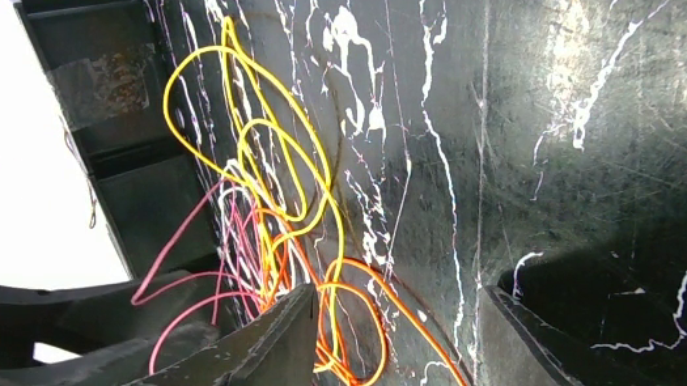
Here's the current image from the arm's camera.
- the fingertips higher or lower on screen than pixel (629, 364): higher
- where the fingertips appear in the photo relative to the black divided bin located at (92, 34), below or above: below
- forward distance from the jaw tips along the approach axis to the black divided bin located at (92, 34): 24.7cm
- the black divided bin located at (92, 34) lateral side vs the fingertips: left
